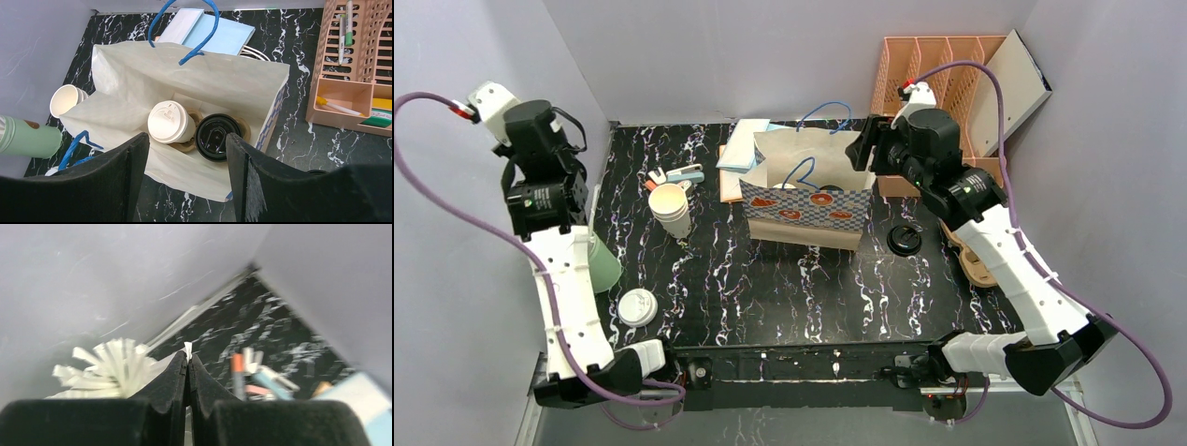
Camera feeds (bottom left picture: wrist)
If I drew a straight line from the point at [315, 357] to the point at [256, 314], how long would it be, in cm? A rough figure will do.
Around 19cm.
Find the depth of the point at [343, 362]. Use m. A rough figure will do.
Around 0.66m.
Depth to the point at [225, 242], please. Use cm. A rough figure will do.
Around 47cm.
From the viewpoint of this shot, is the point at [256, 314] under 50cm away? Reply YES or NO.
NO.
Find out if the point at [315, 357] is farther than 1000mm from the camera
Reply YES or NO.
NO.
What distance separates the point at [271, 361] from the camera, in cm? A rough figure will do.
Around 62cm.
